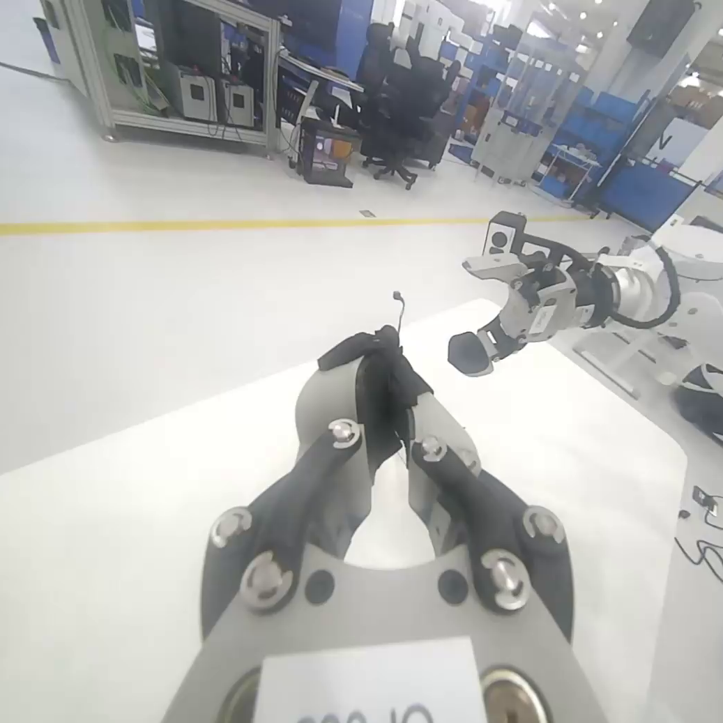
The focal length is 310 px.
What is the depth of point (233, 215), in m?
2.028
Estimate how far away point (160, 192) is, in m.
1.945
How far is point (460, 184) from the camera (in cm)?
435.0
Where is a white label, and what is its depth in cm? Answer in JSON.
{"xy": [412, 689], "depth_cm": 4.7}
